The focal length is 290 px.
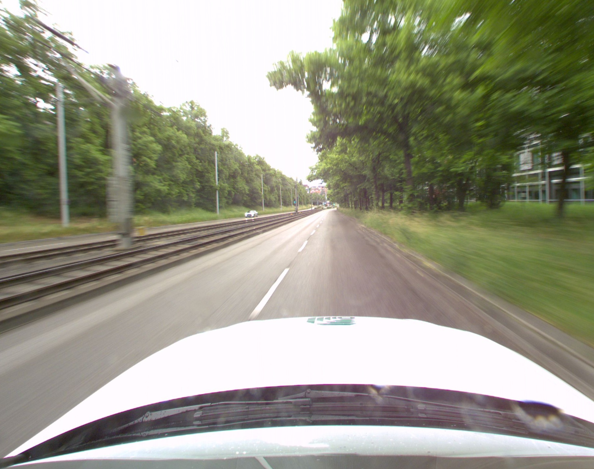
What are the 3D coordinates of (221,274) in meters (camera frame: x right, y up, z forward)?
(-1.70, -0.89, 7.12)

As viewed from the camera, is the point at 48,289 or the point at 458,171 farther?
the point at 458,171

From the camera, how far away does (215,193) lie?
177 feet

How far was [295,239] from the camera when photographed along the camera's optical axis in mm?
13915

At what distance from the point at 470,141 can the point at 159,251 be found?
13979 millimetres

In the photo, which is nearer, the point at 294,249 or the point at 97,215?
the point at 294,249

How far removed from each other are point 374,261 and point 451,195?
2561 centimetres

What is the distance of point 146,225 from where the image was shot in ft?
42.2

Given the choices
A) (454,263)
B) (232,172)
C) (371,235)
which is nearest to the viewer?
(454,263)

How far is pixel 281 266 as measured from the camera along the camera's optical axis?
778cm

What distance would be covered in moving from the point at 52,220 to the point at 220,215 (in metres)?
26.2

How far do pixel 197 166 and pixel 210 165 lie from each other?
5487 millimetres

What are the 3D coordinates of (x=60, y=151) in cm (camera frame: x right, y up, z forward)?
(-1842, 657, 2467)

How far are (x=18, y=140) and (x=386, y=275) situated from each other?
2759 cm

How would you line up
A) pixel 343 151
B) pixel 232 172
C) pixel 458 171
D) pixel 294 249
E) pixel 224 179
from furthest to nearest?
pixel 232 172 > pixel 224 179 > pixel 343 151 > pixel 458 171 > pixel 294 249

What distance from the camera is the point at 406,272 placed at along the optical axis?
6.56 metres

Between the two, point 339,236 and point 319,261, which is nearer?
point 319,261

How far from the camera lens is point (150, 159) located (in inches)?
1250

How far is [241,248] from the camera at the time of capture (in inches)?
457

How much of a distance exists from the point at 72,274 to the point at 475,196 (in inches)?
1053

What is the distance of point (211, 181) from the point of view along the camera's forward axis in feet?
164

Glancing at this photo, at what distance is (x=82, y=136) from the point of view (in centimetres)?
2564

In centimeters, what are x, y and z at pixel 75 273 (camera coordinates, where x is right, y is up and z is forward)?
(-535, -91, 796)
